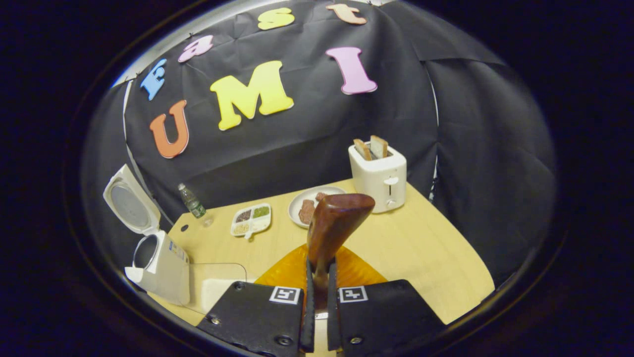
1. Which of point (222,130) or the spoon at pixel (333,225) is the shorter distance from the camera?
The spoon at pixel (333,225)
